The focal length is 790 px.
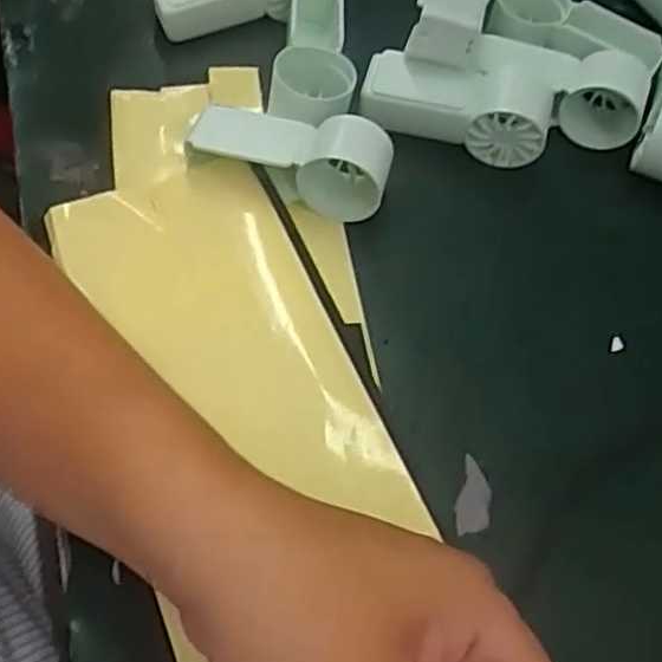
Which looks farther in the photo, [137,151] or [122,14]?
[122,14]

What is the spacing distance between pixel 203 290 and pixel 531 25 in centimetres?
22.7

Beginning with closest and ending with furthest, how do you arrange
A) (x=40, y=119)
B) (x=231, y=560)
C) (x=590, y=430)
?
(x=231, y=560) → (x=590, y=430) → (x=40, y=119)

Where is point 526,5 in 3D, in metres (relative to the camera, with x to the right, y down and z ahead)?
(0.106, -0.176, 0.420)

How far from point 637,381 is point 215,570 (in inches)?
8.73

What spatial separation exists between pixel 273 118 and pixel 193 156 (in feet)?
0.14

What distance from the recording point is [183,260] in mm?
357

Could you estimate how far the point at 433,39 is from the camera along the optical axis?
0.38 metres

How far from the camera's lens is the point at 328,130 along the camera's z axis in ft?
1.18

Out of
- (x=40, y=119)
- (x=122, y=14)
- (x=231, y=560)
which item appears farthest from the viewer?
(x=122, y=14)

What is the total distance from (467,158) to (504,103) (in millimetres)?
33

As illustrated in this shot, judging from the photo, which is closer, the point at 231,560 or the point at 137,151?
the point at 231,560

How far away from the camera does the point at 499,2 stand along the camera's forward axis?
0.42m

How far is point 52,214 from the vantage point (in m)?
0.35

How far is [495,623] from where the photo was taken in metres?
0.23

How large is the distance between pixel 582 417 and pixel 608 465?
22 millimetres

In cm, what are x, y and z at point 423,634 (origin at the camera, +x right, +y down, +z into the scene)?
(2.4, 7.8, 20.8)

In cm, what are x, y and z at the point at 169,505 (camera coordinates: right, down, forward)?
(-4.5, 4.9, 22.3)

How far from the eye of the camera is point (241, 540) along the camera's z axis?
0.22 meters

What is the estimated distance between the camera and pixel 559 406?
0.35 metres

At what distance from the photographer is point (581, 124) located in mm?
423

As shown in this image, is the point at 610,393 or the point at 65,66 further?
the point at 65,66

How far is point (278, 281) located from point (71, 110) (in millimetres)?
149
